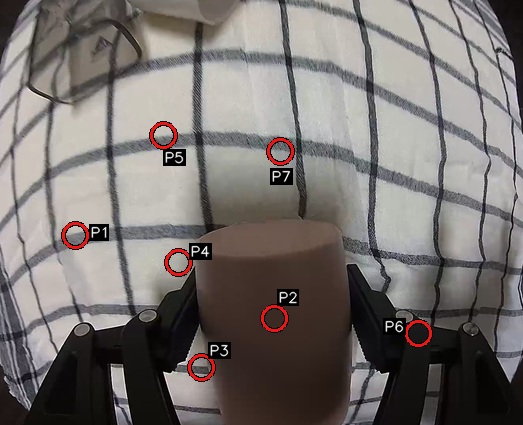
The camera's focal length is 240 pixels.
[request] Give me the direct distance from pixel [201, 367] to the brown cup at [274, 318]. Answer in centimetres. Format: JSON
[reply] {"answer_cm": 12.1}
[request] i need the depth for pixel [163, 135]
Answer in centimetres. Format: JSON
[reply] {"answer_cm": 13.1}
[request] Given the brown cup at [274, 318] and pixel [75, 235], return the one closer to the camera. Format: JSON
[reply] {"answer": "brown cup at [274, 318]"}
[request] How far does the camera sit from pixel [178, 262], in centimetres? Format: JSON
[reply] {"answer_cm": 13.9}
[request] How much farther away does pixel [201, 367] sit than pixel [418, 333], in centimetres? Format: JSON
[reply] {"answer_cm": 8.8}
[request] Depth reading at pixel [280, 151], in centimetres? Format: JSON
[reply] {"answer_cm": 13.4}
